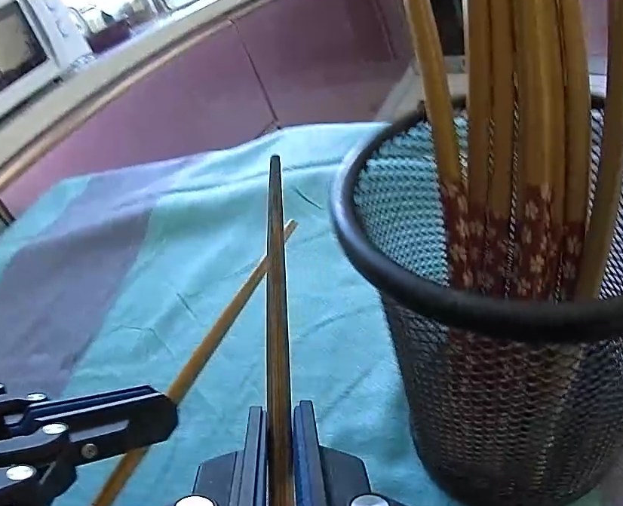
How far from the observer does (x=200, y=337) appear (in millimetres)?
215

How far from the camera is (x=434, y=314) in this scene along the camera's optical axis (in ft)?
0.226

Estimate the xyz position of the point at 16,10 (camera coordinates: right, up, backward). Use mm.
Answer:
(-557, 501, -684)

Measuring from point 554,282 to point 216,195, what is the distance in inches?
9.21

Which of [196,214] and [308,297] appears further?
[196,214]

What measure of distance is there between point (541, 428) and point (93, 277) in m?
0.282

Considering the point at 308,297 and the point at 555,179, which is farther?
the point at 308,297

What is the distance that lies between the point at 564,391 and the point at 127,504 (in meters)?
0.161

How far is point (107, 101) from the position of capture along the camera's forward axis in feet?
2.338

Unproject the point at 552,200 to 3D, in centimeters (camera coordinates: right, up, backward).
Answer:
(6.0, 1.4, -10.4)

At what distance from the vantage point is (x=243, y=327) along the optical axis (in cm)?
21.2

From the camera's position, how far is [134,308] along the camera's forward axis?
24.8 cm

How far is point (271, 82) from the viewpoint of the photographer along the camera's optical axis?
1.147 metres

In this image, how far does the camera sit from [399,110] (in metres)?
1.993

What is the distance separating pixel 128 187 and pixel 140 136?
0.440 meters

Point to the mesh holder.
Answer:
(537, 388)

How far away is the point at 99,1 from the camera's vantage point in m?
1.230

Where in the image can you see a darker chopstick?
(277, 275)

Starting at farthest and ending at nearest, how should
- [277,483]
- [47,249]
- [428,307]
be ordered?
1. [47,249]
2. [277,483]
3. [428,307]
